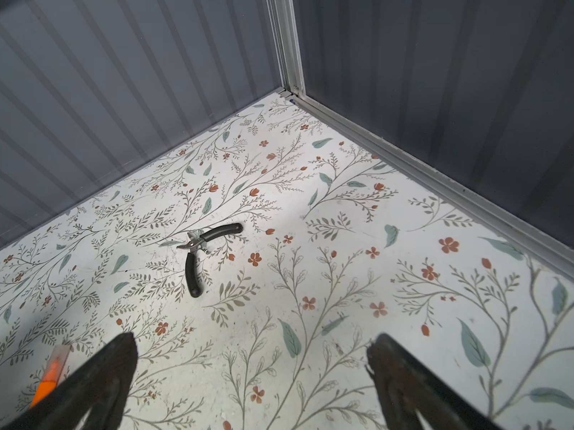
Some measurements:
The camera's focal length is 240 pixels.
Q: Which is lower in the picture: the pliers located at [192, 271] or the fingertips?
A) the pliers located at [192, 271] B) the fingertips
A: B)
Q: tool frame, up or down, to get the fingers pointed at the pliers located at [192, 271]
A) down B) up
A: A)
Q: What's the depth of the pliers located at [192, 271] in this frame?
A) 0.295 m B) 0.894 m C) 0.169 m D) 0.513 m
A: A)
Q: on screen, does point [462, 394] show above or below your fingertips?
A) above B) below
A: B)
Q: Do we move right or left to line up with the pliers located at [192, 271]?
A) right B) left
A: B)
